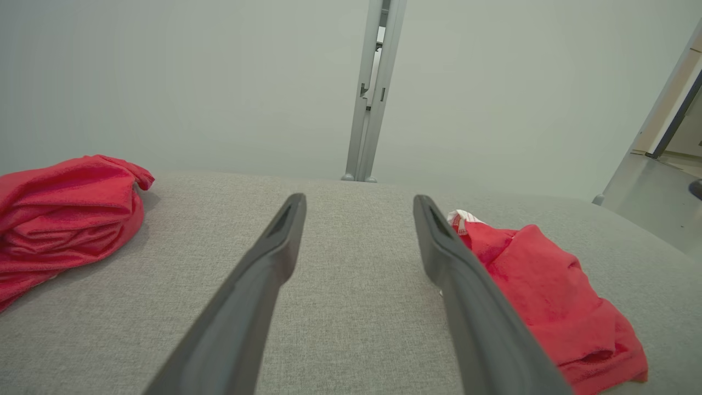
Estimate the camera's range to the surface at x=379, y=283. [cm] Tell me briefly.
In this image, the depth of the surface at x=379, y=283 is roughly 26.3 cm.

Give me the range from the camera to the surface at x=72, y=232. [cm] Tell me briefly.
The surface at x=72, y=232 sits 21.2 cm from the camera.

How far apart are the surface at x=538, y=234 and the surface at x=379, y=283 in real space, point to point? [cm] Tell me briefly.
Measured in 3D, the distance from the surface at x=538, y=234 to the surface at x=379, y=283 is 16.9 cm.

